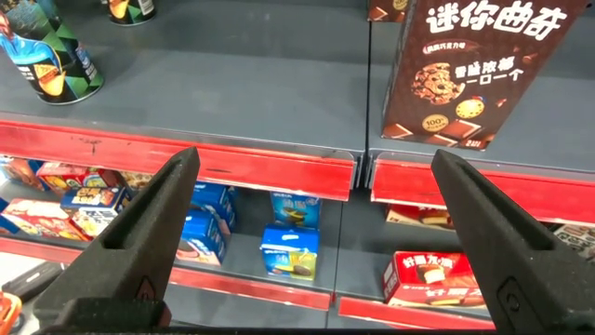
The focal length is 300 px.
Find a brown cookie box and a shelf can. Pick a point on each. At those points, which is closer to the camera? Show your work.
Brown cookie box: pixel (474, 50), depth ≈ 20.2 cm
Shelf can: pixel (42, 46), depth ≈ 28.2 cm
Comparison: 20.2 < 28.2
Closer: brown cookie box
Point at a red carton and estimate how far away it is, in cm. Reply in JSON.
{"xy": [429, 278], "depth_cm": 49.3}
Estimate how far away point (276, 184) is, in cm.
30.7
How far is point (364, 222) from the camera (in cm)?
66.7
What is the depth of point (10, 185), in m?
0.73
